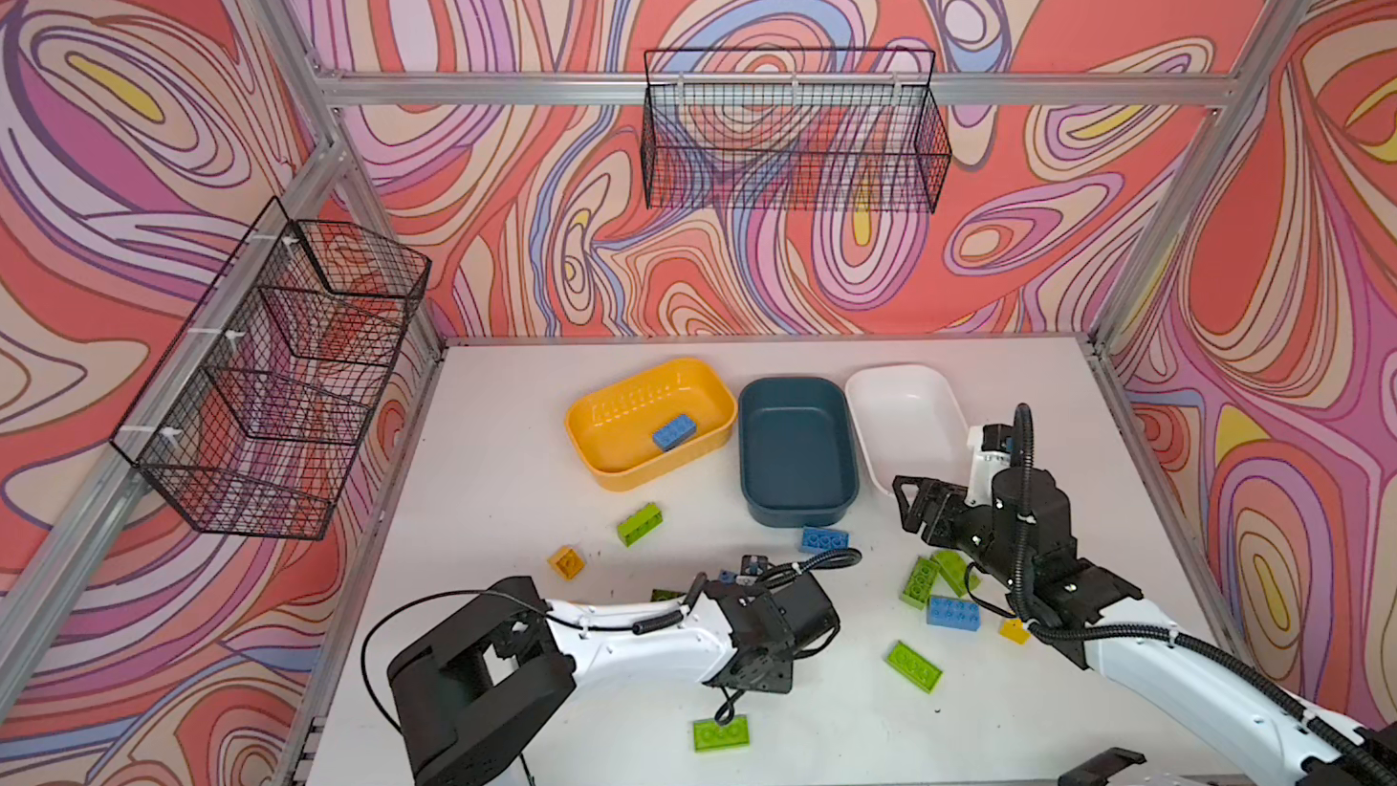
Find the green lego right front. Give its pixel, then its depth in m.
(922, 671), 0.863 m
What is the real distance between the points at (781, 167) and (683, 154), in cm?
14.8
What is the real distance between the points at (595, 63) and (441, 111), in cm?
22.9
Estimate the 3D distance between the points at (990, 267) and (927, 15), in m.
0.430
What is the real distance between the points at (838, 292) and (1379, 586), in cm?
79.9
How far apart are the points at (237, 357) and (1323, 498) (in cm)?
121.4
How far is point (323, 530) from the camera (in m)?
0.690
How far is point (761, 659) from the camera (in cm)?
62.7
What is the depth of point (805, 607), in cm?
68.1
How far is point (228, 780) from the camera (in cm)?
75.6
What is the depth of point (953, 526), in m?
0.756
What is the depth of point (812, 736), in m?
0.815
